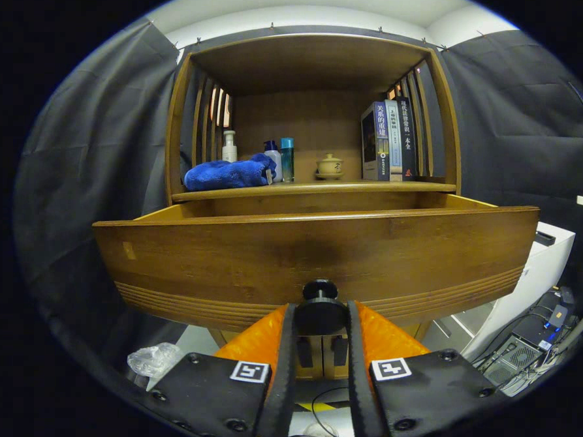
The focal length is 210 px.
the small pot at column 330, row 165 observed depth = 0.599 metres
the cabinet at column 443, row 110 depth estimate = 0.300 metres
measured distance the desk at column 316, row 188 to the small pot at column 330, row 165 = 0.287 metres
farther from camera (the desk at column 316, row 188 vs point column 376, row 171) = Point column 376, row 171
